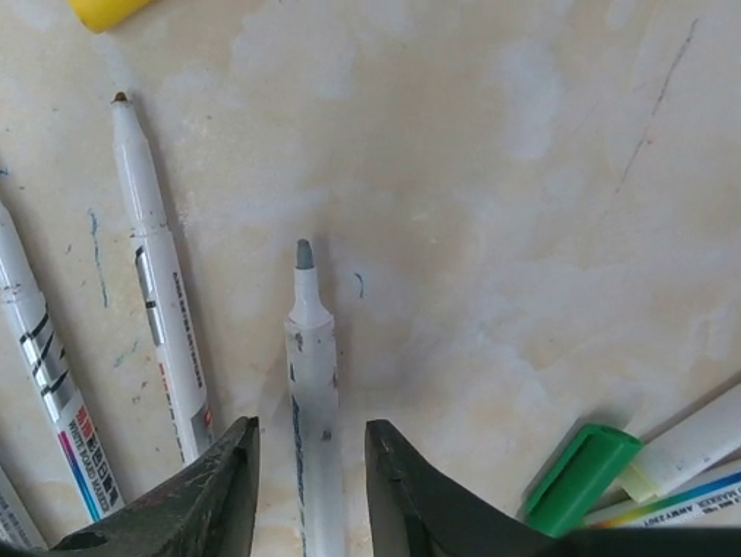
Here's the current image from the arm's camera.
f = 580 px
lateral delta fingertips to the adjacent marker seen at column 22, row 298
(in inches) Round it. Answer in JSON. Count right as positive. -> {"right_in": -3}
